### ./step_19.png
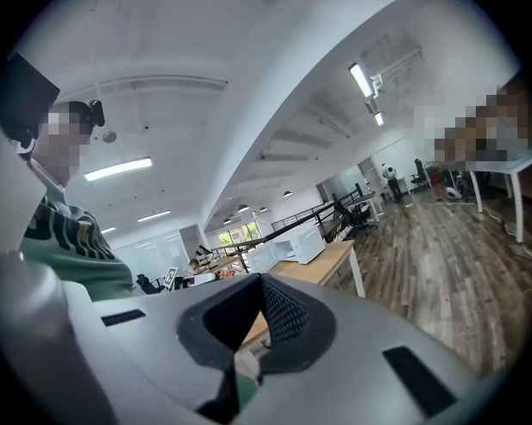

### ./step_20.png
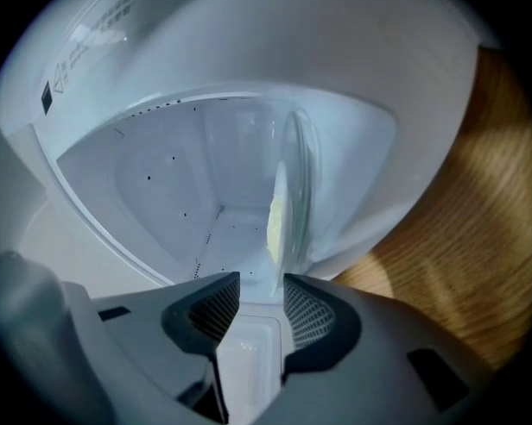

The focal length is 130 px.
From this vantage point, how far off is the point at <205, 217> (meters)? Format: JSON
{"estimate_m": 0.32}
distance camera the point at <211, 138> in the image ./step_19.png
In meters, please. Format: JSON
{"estimate_m": 2.42}
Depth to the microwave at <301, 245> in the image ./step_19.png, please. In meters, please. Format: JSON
{"estimate_m": 1.01}
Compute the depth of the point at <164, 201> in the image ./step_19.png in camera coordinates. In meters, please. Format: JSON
{"estimate_m": 4.59}
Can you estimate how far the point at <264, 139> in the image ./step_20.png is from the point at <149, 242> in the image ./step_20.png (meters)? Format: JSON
{"estimate_m": 0.30}
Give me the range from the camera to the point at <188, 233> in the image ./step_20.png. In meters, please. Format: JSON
{"estimate_m": 0.24}
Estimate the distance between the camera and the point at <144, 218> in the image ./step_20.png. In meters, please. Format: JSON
{"estimate_m": 0.14}
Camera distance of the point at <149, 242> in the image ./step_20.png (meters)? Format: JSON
{"estimate_m": 0.14}
